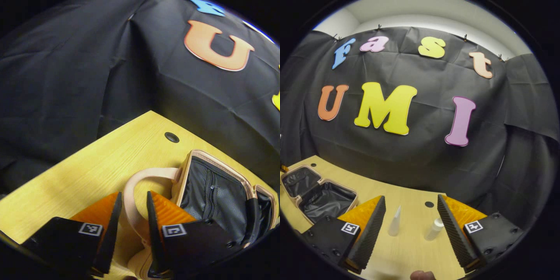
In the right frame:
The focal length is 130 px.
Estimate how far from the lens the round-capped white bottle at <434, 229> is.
34.0 cm
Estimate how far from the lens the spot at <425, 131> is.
72.5 cm
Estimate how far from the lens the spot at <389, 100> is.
70.8 cm
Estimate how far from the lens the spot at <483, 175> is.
78.3 cm
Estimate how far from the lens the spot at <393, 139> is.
73.9 cm
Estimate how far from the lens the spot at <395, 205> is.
55.7 cm
